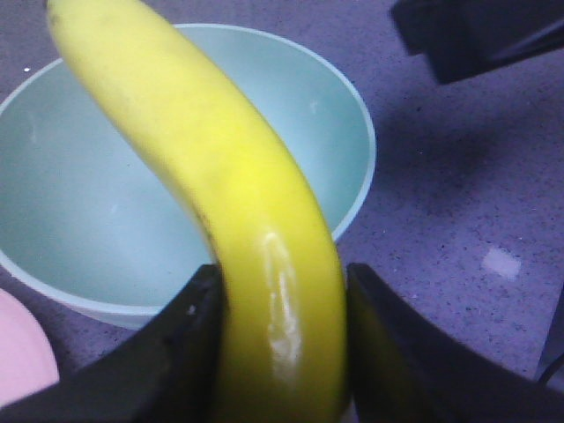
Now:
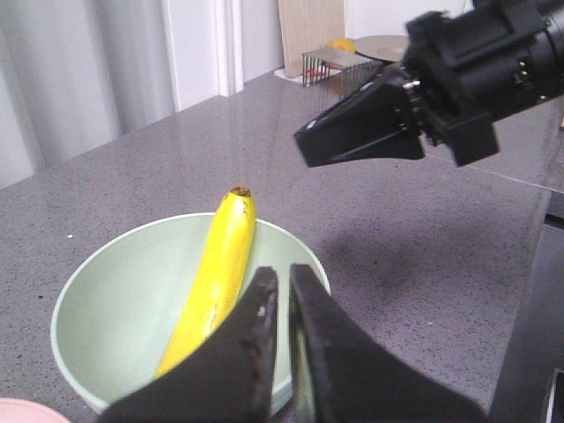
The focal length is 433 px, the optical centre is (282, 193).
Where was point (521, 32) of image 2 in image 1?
moved
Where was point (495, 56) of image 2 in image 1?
moved
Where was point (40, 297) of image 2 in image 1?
out of view
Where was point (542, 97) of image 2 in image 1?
moved
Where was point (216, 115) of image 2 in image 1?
out of view
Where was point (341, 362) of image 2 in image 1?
on the gripper
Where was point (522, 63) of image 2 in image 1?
moved
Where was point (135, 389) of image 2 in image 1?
[108, 258]
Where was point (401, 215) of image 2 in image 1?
hidden
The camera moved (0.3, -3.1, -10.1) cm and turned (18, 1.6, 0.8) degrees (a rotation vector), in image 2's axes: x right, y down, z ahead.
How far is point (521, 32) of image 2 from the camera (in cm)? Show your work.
In image 1: it moved, so can't triangulate
Depth by eye ≈ 22.2 cm
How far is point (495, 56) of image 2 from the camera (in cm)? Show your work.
In image 1: it moved, so can't triangulate
Depth by eye ≈ 22.8 cm
